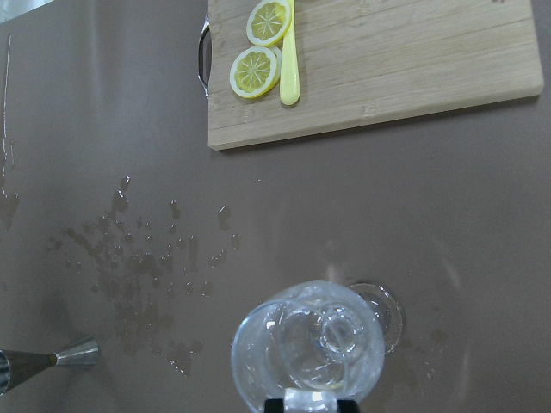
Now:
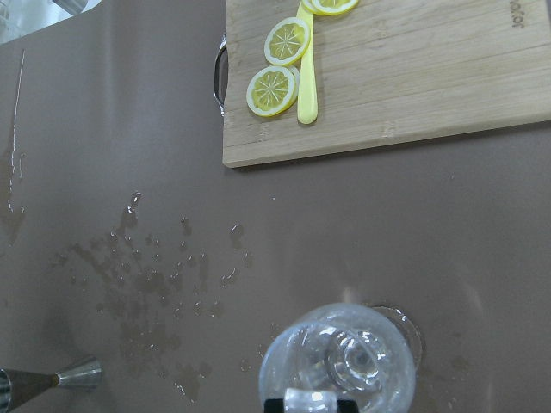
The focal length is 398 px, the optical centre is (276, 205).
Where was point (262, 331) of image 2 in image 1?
[250, 309]
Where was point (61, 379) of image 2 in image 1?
[59, 358]
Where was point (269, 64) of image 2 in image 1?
[252, 44]
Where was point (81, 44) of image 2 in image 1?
[66, 27]
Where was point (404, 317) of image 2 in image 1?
[385, 293]
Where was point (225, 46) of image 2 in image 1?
[209, 27]
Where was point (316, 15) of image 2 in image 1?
out of view
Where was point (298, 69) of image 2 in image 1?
[280, 49]
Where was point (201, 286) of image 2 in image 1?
[190, 267]
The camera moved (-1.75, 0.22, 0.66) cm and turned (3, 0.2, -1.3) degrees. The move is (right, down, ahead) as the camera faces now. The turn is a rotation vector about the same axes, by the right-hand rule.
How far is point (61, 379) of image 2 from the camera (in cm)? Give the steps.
Same point in image 1: (59, 358)
Lens distortion: small
Without the rotation = (59, 358) rotated by (-3, -0.2, 1.3) degrees = (49, 378)
Parallax in x = 49 − 61 = -12 px
Pixels from centre = 49 − 276 = -227 px
Depth = (focal length × move right − pixels from centre × move ahead) ÷ parallax = (398 × (-1.75) − (-227) × 0.66) ÷ (-12) = (-696.5 − (-149.82)) ÷ (-12) = -546.68 ÷ (-12) = 45.6 cm
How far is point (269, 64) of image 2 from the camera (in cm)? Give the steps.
Same point in image 1: (252, 44)
Lens distortion: small
Without the rotation = (252, 44) rotated by (-3, -0.2, 1.3) degrees = (254, 67)
Parallax in x = 254 − 269 = -15 px
Pixels from centre = 254 − 276 = -22 px
Depth = (focal length × move right − pixels from centre × move ahead) ÷ parallax = (398 × (-1.75) − (-22) × 0.66) ÷ (-15) = (-696.5 − (-14.52)) ÷ (-15) = -681.98 ÷ (-15) = 45.5 cm
